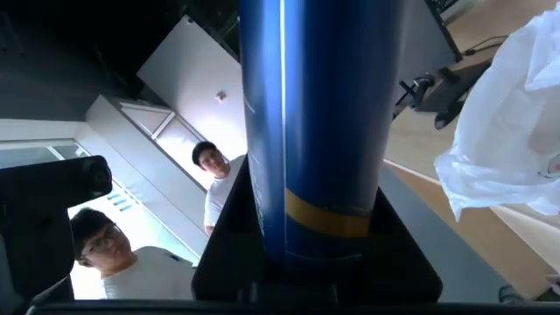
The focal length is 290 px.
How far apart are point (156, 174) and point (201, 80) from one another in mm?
1543

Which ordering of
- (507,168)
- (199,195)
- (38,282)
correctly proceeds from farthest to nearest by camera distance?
(199,195) > (507,168) > (38,282)

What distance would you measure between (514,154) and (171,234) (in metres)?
2.908

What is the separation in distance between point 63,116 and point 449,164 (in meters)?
3.034

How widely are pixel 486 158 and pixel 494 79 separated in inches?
5.86

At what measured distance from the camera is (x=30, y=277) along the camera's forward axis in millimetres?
145

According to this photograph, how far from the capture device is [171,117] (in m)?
3.820

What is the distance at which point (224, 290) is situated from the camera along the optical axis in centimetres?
6.3

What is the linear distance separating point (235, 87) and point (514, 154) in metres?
3.578

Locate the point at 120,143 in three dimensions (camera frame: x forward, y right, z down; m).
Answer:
(2.811, -1.569, -0.133)

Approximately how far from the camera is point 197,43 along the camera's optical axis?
3762mm

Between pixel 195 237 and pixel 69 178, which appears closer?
pixel 69 178

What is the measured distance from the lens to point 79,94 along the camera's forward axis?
2.895m

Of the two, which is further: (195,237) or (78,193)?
(195,237)

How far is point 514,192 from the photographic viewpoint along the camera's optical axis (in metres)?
0.333

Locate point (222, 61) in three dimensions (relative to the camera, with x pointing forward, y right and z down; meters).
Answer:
(3.765, -0.742, -1.267)

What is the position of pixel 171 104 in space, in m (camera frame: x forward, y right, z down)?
(3.841, -1.442, -0.713)

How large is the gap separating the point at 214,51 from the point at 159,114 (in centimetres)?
109.7

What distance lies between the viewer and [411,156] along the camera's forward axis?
0.834 meters

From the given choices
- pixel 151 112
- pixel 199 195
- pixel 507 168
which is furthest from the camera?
pixel 151 112

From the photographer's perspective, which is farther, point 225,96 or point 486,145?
point 225,96

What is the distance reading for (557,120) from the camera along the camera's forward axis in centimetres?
42.5

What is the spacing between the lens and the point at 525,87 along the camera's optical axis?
40.9 cm
